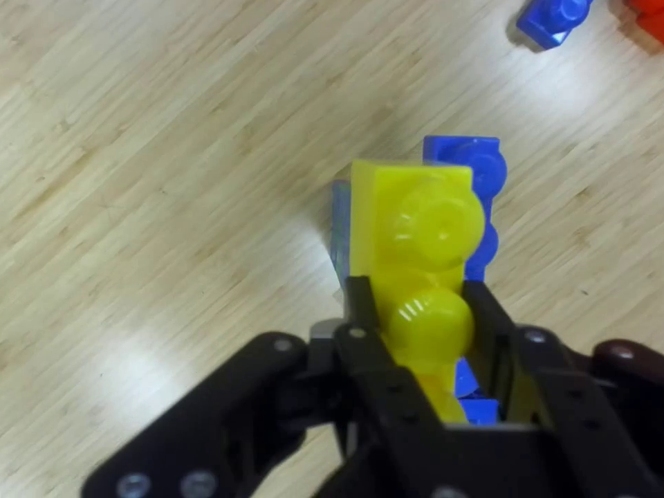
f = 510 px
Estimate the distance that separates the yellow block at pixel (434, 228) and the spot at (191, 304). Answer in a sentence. The segment joining the yellow block at pixel (434, 228) and the spot at (191, 304) has a length of 29 centimeters.
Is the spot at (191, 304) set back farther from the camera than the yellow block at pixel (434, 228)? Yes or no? yes
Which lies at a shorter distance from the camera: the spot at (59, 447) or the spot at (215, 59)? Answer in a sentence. For the spot at (59, 447) versus the spot at (215, 59), closer to the camera is the spot at (215, 59).
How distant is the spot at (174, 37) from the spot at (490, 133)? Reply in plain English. Straight-line distance, the spot at (490, 133) to the spot at (174, 37): 24 centimeters.
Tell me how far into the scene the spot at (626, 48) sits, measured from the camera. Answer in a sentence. The picture puts the spot at (626, 48) at a depth of 38 centimeters.
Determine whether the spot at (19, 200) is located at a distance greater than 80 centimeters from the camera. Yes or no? no
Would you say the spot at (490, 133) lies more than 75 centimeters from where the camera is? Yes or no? no
